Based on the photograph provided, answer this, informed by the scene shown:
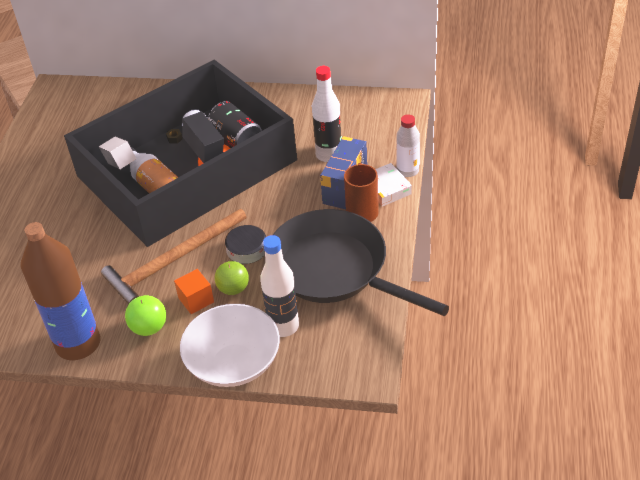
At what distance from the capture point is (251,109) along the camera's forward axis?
2.23m

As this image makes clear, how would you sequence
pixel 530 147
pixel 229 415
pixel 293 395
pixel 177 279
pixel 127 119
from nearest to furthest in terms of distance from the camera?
pixel 293 395, pixel 177 279, pixel 127 119, pixel 229 415, pixel 530 147

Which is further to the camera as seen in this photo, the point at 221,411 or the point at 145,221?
the point at 221,411

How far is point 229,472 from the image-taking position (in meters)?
2.46

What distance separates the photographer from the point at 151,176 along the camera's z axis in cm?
209.3

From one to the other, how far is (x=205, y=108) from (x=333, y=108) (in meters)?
0.39

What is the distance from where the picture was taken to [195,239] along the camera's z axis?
2.01 metres

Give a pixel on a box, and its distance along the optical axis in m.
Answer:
(391,185), 2.085 m

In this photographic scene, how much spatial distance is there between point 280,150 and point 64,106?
0.61 meters

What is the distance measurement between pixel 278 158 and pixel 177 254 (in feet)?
1.09

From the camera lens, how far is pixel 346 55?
91.12 inches

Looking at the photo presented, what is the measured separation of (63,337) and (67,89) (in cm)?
86.4

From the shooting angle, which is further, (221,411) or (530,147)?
(530,147)

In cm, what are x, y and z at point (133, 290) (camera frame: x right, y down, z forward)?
(-36.8, 10.0, 192.9)

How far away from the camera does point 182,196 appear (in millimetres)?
2024

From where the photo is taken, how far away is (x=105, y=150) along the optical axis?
2.11 meters

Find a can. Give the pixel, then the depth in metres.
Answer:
(232, 123), 2.116 metres

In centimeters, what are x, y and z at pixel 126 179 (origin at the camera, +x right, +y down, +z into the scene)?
(-43.3, -13.5, 218.6)

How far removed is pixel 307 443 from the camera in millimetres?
2501
